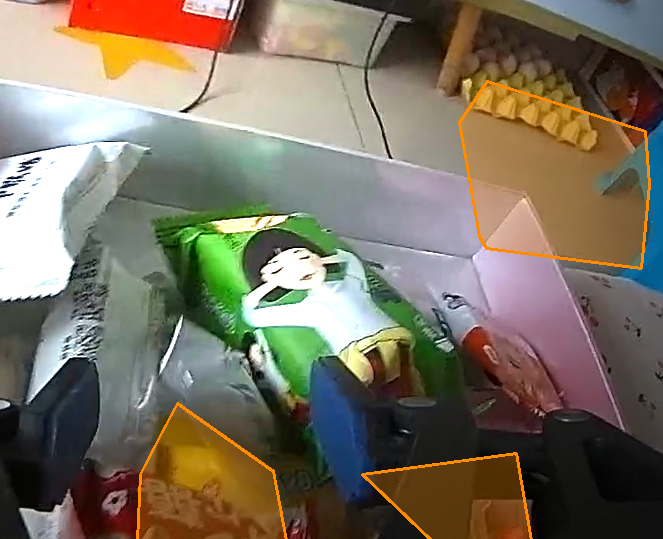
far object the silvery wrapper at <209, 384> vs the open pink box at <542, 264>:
the open pink box
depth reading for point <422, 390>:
0.188 metres
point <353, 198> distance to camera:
0.282 metres
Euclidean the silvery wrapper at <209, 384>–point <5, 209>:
0.075 metres
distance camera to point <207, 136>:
0.243 metres
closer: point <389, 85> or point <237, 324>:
point <237, 324>
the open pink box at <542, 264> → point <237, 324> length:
0.143 metres
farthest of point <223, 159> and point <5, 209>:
point <223, 159>
